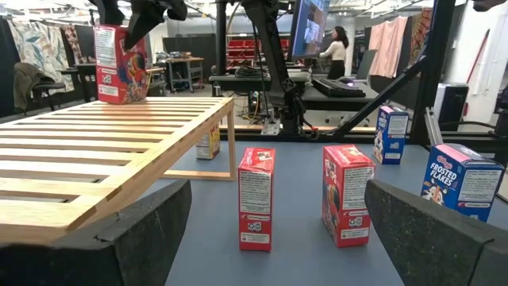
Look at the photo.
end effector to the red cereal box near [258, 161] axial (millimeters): 193
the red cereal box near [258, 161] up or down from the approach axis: down
